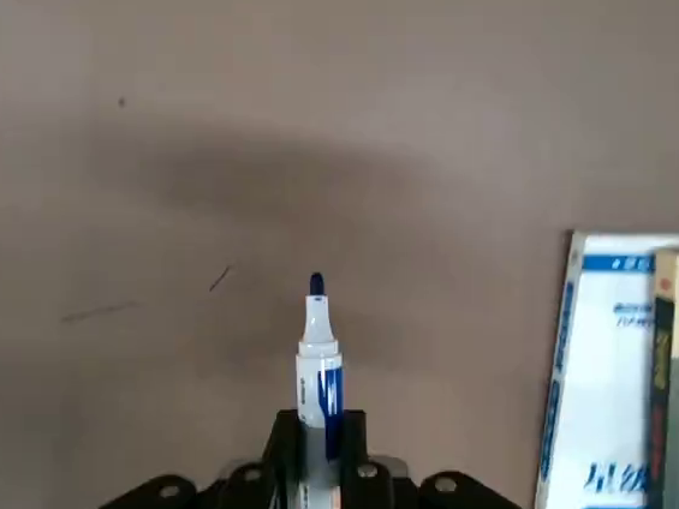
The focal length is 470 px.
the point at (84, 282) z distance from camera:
0.250 m.
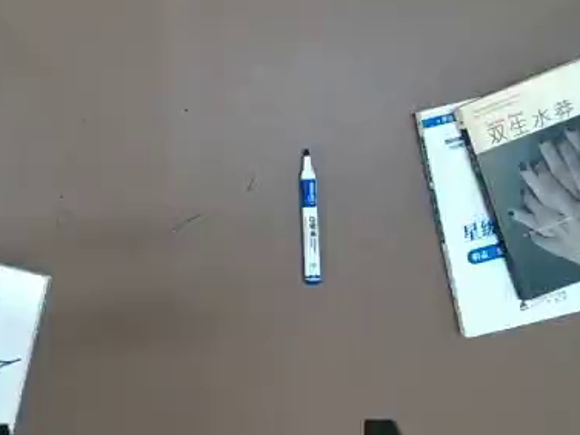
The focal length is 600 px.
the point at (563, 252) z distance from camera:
0.626 m.
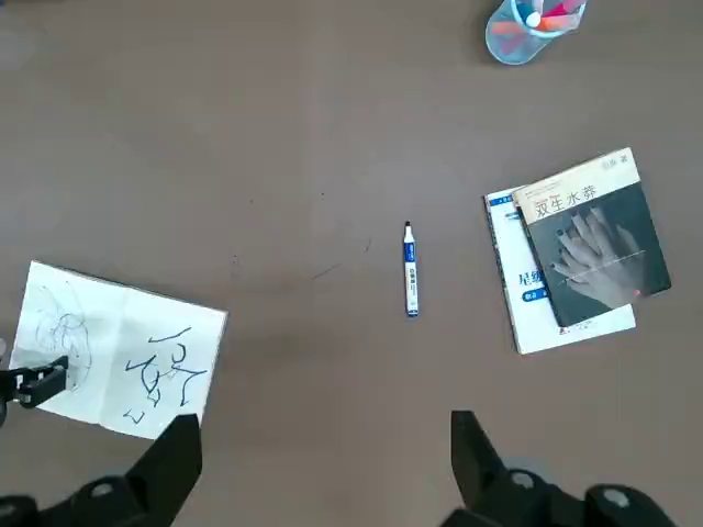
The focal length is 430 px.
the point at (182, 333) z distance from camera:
0.610 m.
